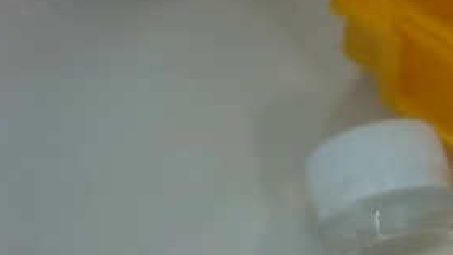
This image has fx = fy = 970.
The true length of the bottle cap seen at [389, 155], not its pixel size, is 3.2 cm.
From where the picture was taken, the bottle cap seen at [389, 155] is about 21.9 cm away.
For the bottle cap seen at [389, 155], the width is 1.7 cm.
